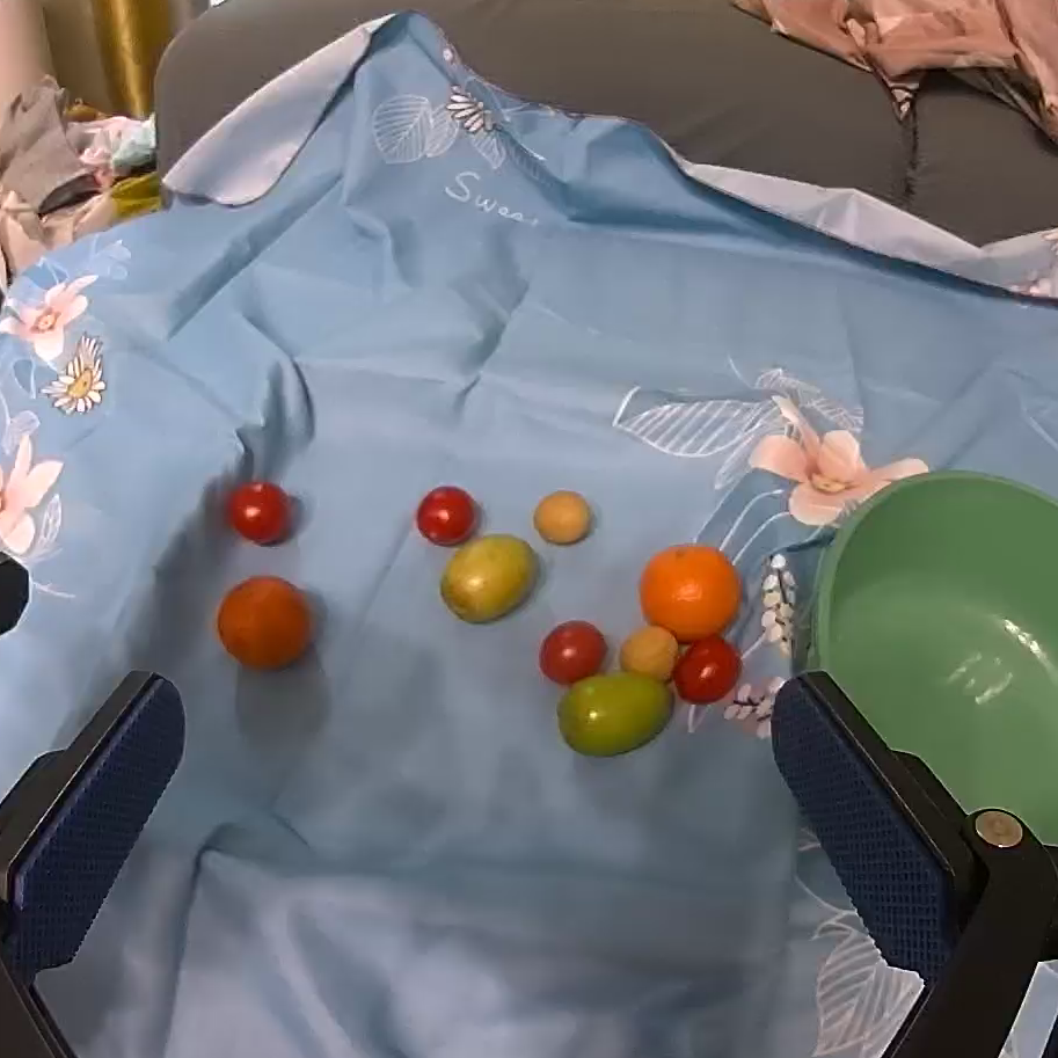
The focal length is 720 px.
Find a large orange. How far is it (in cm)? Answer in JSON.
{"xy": [686, 588], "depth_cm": 28.9}
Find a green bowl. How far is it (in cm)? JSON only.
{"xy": [1001, 646], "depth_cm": 28.7}
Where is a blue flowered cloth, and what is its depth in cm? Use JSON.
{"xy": [402, 939], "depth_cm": 19.7}
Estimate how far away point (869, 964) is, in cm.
19.2
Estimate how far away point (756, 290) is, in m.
0.517
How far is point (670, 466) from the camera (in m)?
0.376
